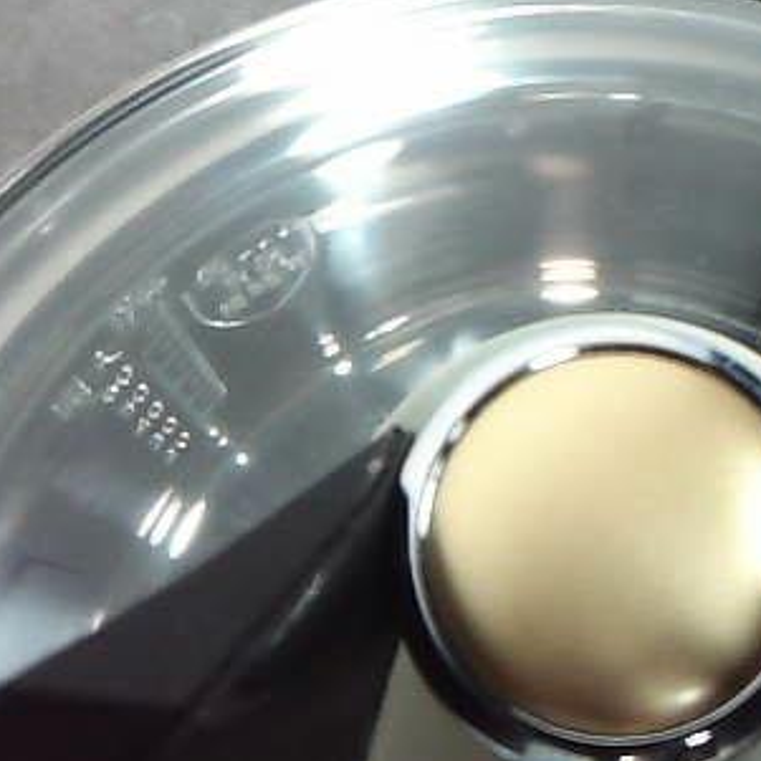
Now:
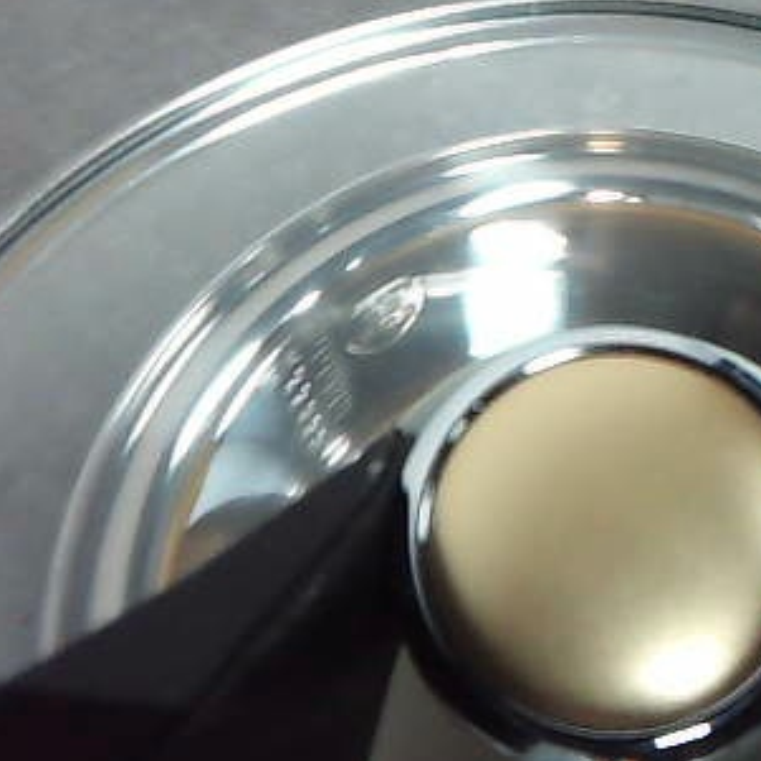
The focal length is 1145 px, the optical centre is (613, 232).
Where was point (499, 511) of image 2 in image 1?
moved
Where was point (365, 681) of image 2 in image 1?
on the gripper
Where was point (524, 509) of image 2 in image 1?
moved
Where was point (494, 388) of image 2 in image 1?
moved
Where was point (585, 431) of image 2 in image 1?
moved
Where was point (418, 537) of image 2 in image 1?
moved
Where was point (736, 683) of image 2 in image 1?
moved
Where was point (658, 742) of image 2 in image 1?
moved
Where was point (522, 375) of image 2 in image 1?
moved
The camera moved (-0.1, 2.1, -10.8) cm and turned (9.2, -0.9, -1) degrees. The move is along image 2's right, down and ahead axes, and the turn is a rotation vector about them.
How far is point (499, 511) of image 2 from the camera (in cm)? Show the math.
Same point in image 1: it moved, so can't triangulate
Depth by eye ≈ 11.1 cm
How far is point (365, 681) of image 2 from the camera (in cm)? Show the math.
Same point in image 1: it moves with the camera, so can't triangulate
Depth by eye ≈ 11.5 cm
